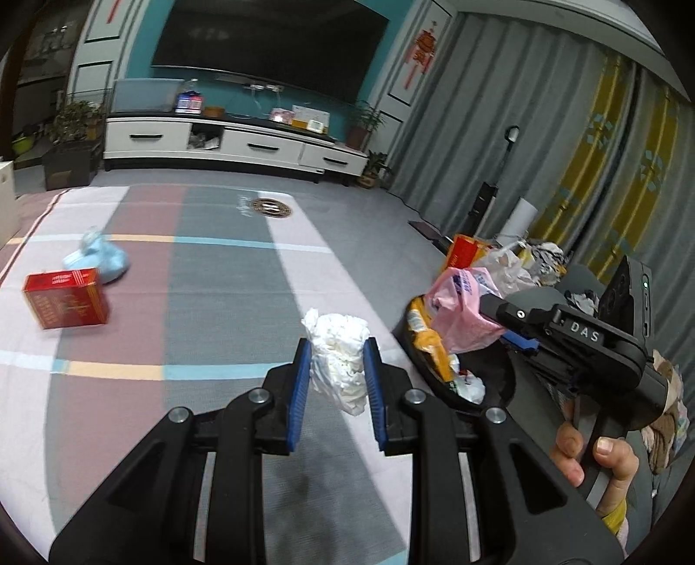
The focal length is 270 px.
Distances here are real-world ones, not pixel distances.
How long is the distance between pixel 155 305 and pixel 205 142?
1738 millimetres

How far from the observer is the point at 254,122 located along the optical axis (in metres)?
1.587

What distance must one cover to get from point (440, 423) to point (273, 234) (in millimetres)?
398

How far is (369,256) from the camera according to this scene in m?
1.412

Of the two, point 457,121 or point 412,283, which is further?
point 457,121

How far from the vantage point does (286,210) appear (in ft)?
1.671

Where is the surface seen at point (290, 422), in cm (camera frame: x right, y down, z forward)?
(-1.3, 4.1, 6.8)

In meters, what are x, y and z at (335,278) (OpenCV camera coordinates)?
(-0.003, 0.000, 0.387)

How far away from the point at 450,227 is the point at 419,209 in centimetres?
40.5

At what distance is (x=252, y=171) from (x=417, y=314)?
1821 mm

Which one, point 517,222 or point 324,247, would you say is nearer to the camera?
point 324,247

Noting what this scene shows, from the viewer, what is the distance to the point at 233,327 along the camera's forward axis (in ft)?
0.840

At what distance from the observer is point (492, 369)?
0.386 metres

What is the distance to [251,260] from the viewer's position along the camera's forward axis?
0.351m

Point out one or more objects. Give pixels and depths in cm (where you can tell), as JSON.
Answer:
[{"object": "red box", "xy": [65, 300]}, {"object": "black trash bin", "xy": [487, 383], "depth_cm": 38.6}, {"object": "orange box", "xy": [467, 252], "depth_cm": 114.4}, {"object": "blue crumpled bag", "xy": [98, 263]}, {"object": "striped rug", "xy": [217, 304], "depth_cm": 27.0}, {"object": "white TV cabinet", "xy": [235, 146], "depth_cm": 157.2}]

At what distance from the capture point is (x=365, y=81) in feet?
6.189

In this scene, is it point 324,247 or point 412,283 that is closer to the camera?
point 324,247

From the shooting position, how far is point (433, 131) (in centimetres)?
218.9
